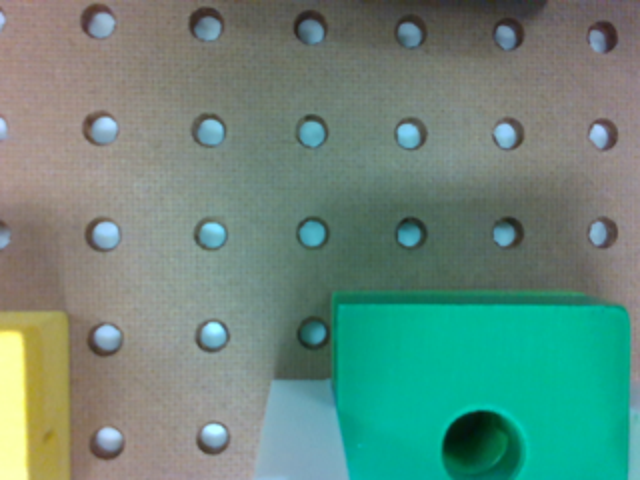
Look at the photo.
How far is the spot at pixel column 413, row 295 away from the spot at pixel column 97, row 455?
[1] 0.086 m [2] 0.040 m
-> [1] 0.086 m
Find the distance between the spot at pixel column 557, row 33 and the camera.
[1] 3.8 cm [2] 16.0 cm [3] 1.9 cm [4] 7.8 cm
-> [2] 16.0 cm
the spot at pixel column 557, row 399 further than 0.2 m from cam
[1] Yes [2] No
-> [2] No
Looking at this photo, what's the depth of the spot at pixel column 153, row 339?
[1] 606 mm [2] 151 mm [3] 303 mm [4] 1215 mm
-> [2] 151 mm
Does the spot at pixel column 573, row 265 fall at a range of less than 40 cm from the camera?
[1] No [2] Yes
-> [2] Yes
